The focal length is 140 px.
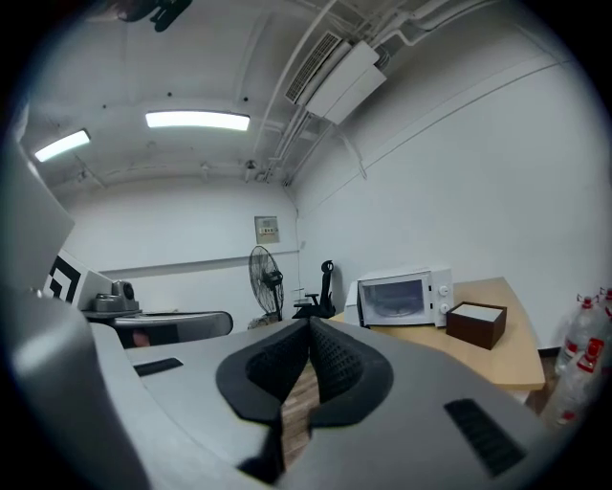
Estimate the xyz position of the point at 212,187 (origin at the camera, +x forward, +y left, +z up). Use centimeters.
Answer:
(254.8, 196.4, 119.5)

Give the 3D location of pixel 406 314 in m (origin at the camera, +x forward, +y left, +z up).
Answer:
(0.639, -0.519, -0.365)

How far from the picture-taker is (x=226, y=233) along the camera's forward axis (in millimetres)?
2555

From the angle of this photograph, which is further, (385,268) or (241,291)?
(241,291)

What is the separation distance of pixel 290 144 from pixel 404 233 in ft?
7.663

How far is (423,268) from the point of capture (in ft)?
2.049

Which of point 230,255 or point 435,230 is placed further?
point 230,255

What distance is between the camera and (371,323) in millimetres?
717

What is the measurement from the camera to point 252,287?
1.852 meters

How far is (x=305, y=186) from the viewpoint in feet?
9.780

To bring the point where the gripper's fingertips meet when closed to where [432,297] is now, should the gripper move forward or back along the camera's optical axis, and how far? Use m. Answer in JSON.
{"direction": "forward", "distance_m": 0.415}

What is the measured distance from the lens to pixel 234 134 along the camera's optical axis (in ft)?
6.496

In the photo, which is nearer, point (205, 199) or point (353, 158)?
point (353, 158)

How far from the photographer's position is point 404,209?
1369 millimetres

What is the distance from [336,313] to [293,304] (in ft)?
3.140

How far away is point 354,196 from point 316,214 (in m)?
0.918

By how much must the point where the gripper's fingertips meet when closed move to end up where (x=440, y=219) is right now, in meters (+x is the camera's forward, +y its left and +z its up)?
(0.969, -1.243, 0.294)

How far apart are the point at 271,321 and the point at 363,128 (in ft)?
11.292

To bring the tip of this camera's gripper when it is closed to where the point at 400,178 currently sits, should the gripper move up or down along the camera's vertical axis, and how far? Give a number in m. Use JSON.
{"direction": "up", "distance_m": 0.792}

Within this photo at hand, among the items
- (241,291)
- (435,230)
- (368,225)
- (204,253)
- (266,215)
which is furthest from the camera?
(266,215)

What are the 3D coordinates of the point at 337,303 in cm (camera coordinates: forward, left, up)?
(239.0, -49.3, -101.4)

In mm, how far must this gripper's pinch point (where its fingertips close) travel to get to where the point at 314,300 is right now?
2569

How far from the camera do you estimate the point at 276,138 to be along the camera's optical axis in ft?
7.468

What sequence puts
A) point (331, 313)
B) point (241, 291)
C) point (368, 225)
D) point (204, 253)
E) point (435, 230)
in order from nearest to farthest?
point (435, 230), point (368, 225), point (331, 313), point (204, 253), point (241, 291)

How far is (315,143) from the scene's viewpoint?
2286mm

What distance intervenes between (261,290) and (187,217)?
207.6cm

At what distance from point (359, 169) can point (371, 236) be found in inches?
36.08
